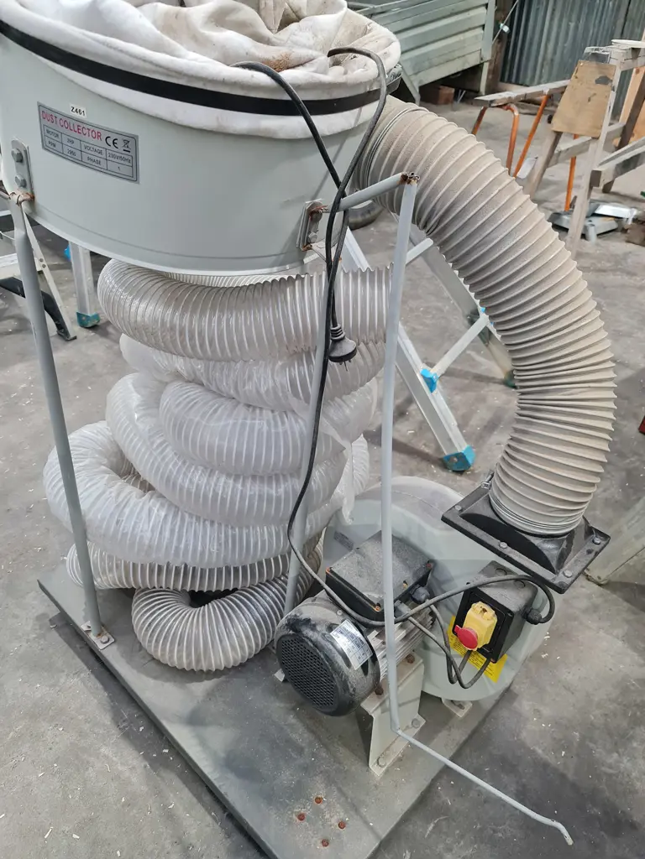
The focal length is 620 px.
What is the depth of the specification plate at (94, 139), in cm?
65.0
